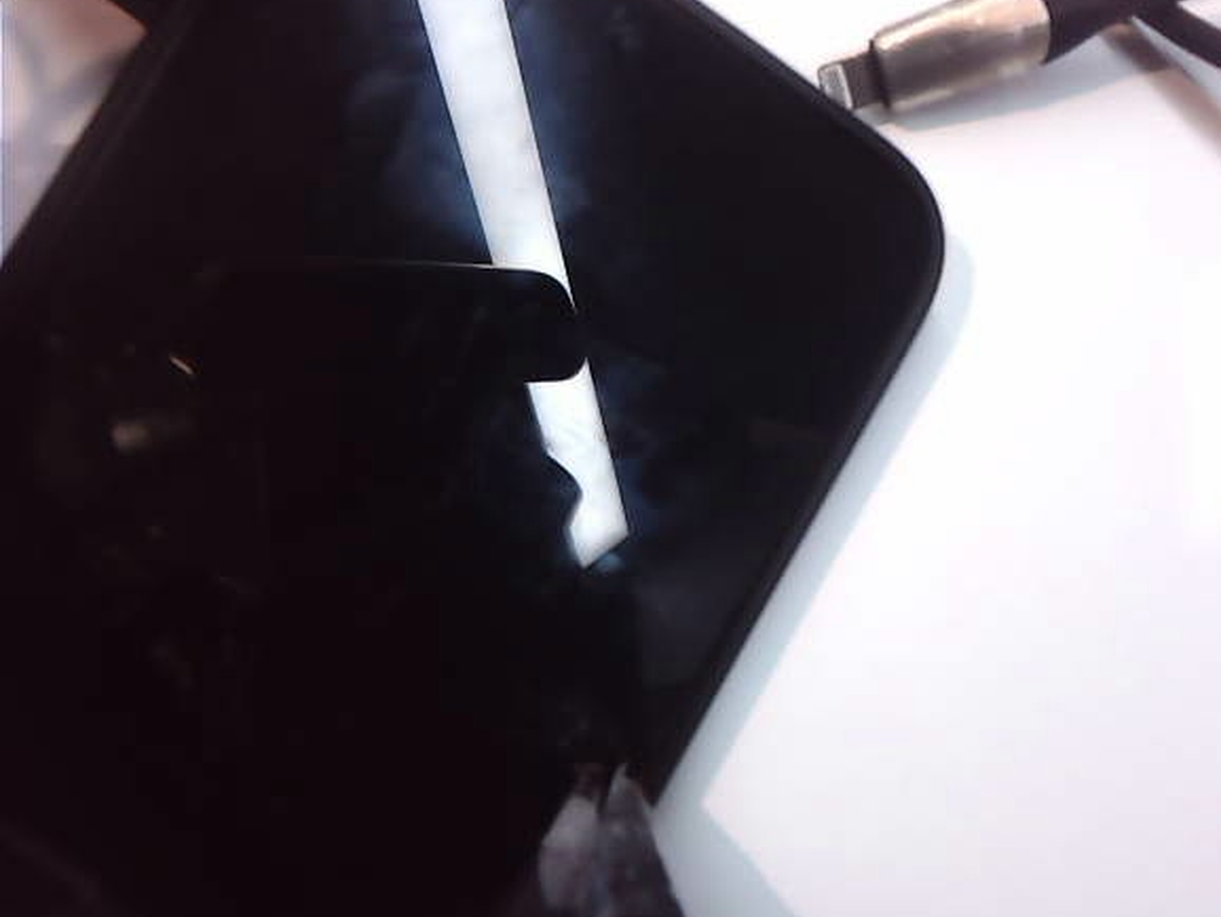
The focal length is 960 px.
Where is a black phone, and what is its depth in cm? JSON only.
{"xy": [419, 472], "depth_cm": 10.9}
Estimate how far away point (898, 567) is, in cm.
11.0
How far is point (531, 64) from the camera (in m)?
0.114
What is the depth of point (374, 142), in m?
0.114
